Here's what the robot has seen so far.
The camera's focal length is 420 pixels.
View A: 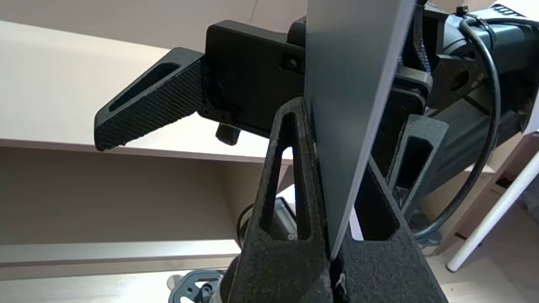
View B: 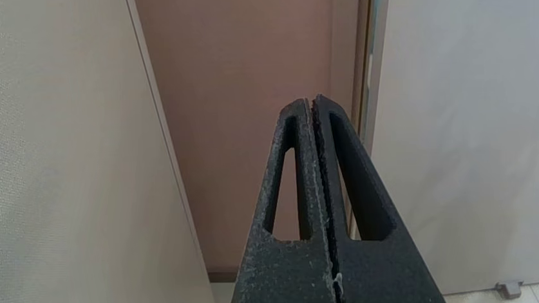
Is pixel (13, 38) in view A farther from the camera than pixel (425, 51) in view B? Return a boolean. True
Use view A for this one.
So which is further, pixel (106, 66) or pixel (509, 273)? Pixel (509, 273).
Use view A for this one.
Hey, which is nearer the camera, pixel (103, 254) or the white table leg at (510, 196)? Pixel (103, 254).
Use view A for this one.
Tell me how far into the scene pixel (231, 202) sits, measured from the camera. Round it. 49 in.
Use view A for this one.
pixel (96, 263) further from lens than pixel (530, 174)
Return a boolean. False
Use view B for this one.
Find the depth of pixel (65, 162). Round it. 14 in.
